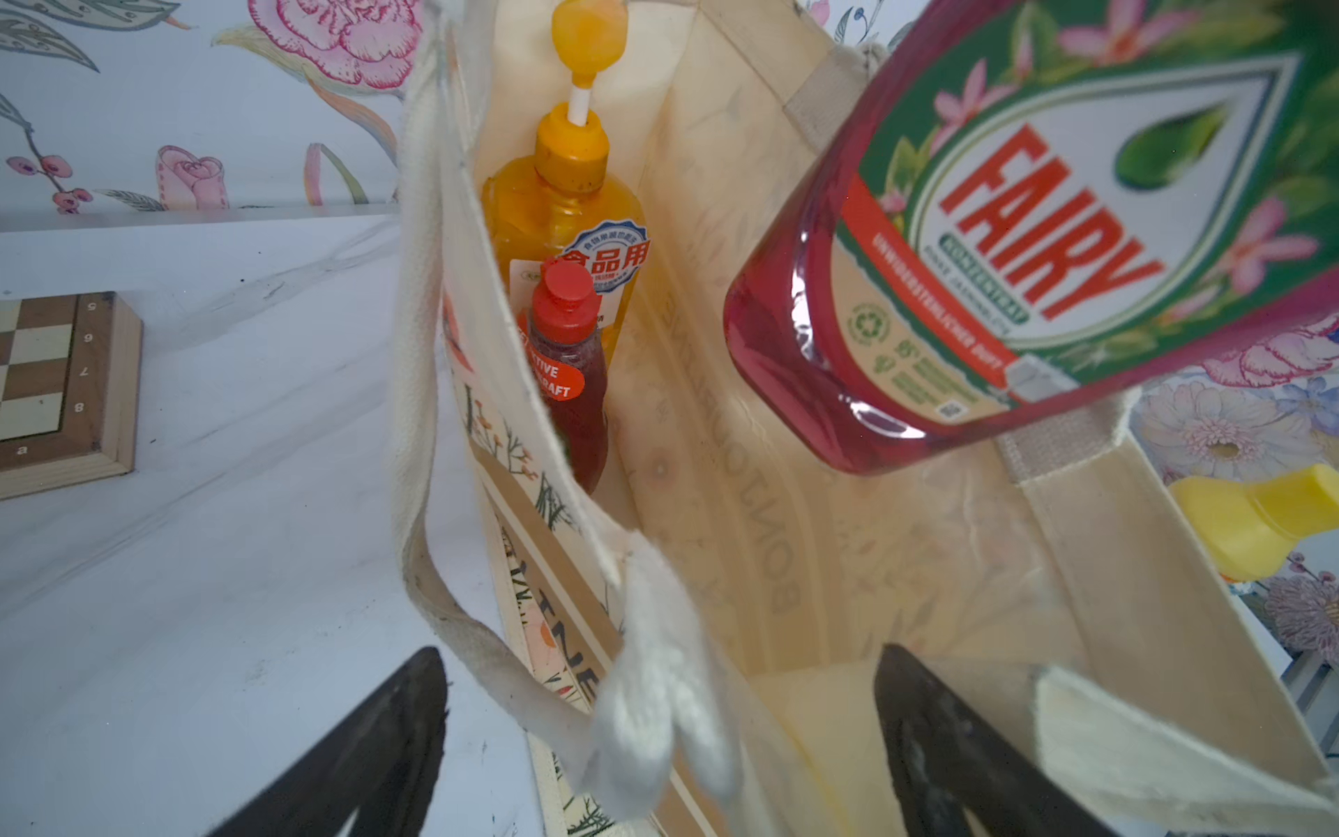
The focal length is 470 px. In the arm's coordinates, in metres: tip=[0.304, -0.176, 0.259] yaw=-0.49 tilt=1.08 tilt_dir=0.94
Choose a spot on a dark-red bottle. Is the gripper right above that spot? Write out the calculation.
Dark-red bottle: pixel (565, 350)
Spot straight below the gripper: (663, 673)
Offset right in the picture: about -0.027 m
Offset up in the picture: about 0.125 m
Picture right, in the arm's axes = (cos(yaw), sin(yaw)) = (cos(-0.49), sin(-0.49)) = (0.882, -0.471)
Picture up, in the arm's axes = (-sin(yaw), cos(yaw)) = (0.471, 0.882)
Move = offset right * picture right + offset up * picture up = -0.027 * (0.882, -0.471) + 0.125 * (0.471, 0.882) = (0.035, 0.123) m
Target = tip + move = (0.304, -0.176) + (0.035, 0.123) = (0.339, -0.053) m
Length of the move = sqrt(0.035^2 + 0.123^2) = 0.128 m
Lined up (within 0.02 m)? 0.128 >= 0.02, so no
